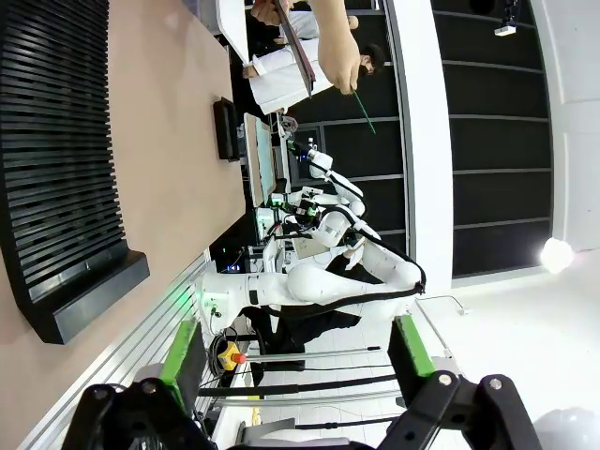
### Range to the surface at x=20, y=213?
203 mm

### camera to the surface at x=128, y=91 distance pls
425 mm

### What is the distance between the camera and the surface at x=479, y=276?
5268 mm

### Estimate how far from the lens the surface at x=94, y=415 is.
76 mm

